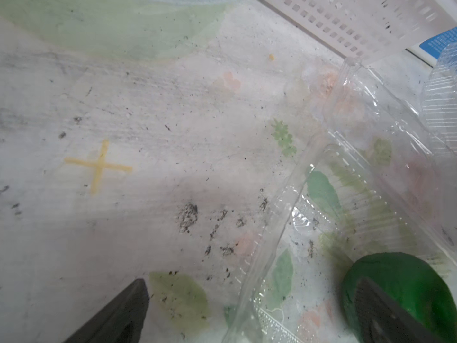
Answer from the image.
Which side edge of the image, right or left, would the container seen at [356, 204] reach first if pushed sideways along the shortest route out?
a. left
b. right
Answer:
b
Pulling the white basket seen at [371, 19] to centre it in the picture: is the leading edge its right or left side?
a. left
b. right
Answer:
a
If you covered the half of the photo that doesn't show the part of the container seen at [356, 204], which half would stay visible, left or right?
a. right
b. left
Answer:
a
